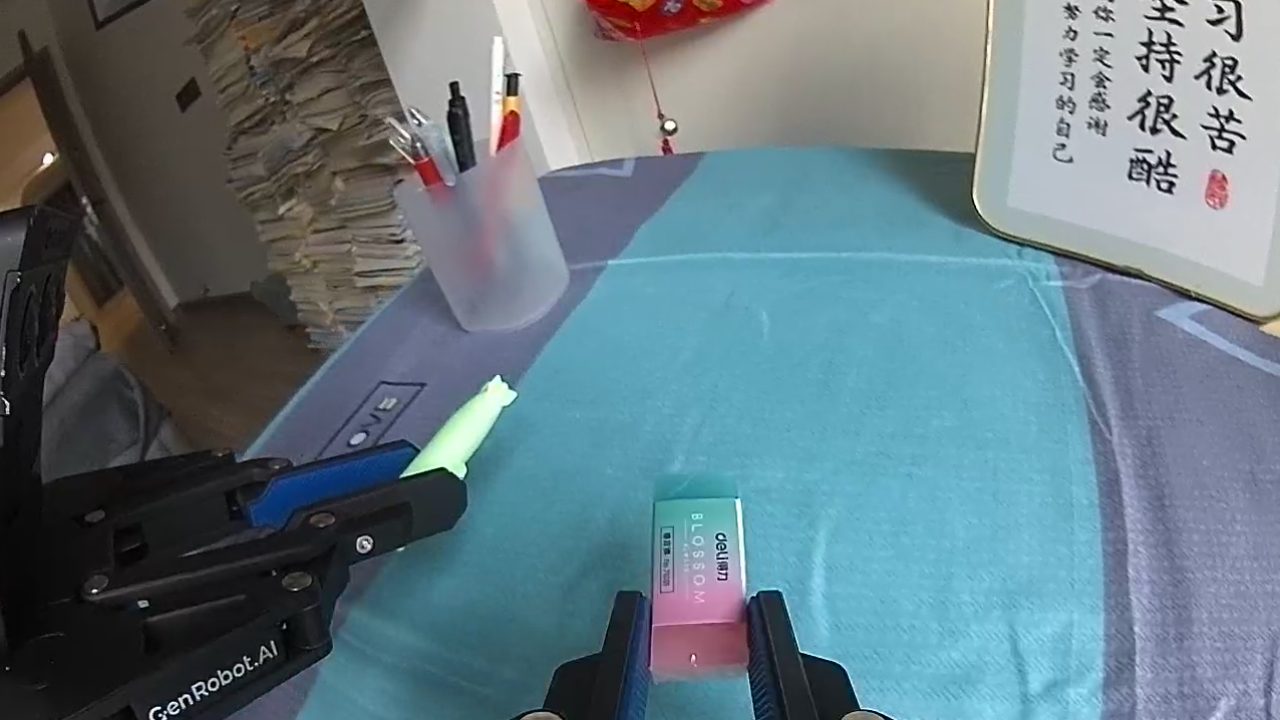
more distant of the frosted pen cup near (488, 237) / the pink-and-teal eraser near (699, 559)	The frosted pen cup
